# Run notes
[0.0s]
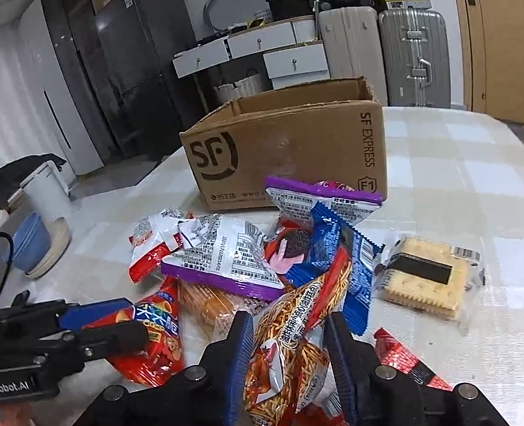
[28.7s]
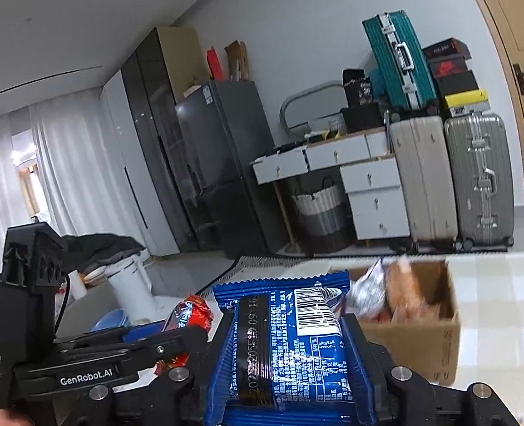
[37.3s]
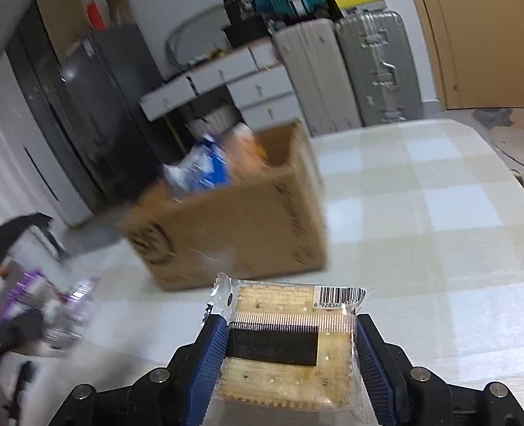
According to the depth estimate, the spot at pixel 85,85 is 1694 mm from the camera.
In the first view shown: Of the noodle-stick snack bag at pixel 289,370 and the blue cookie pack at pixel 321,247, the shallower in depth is the noodle-stick snack bag.
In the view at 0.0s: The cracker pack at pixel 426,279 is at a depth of 168 mm.
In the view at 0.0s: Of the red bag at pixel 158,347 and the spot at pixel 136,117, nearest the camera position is the red bag at pixel 158,347.
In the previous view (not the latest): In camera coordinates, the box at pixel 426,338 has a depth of 234 mm.
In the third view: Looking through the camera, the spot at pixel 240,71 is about 1459 mm away.
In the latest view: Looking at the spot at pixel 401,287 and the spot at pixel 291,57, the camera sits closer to the spot at pixel 401,287.
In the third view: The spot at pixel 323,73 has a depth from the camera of 1337 mm.
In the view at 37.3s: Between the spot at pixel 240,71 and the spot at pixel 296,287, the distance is 1579 mm.
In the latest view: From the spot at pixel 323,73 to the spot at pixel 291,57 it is 187 mm.
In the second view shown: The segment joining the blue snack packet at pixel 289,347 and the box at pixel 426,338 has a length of 229 mm.
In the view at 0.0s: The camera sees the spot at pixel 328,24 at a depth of 1223 mm.
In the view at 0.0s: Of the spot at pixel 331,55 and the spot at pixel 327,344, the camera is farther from the spot at pixel 331,55.
